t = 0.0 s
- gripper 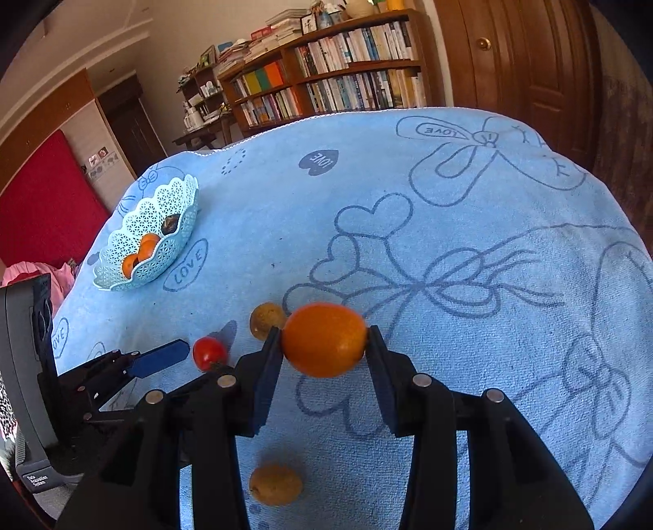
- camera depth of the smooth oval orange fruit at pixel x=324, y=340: 0.105 meters
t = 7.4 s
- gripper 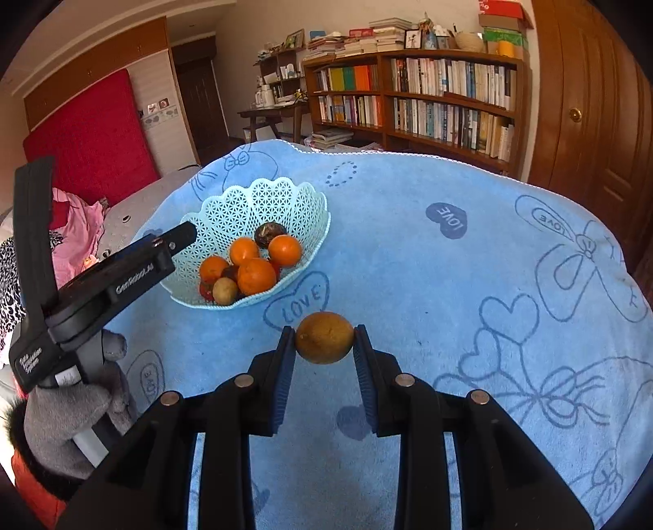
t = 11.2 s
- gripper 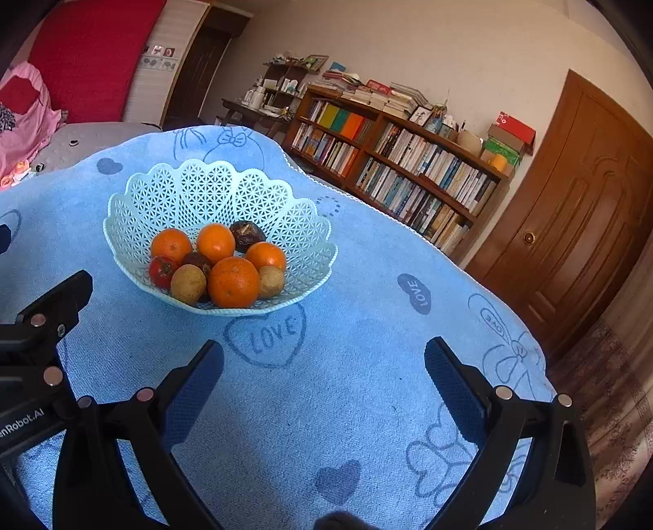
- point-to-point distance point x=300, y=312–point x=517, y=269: 1.359 meters
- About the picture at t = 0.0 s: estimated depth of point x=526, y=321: 0.124 meters
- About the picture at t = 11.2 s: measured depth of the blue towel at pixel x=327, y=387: 0.179 meters
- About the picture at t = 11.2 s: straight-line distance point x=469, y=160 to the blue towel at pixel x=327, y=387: 1.286 meters
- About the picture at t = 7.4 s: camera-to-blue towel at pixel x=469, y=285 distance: 0.234 meters
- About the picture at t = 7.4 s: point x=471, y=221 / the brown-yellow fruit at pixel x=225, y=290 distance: 0.324 meters
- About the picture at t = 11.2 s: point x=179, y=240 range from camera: 0.185 meters
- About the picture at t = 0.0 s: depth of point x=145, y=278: 0.242 meters
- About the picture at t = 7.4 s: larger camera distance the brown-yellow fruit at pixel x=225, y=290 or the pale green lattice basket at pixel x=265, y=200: the pale green lattice basket
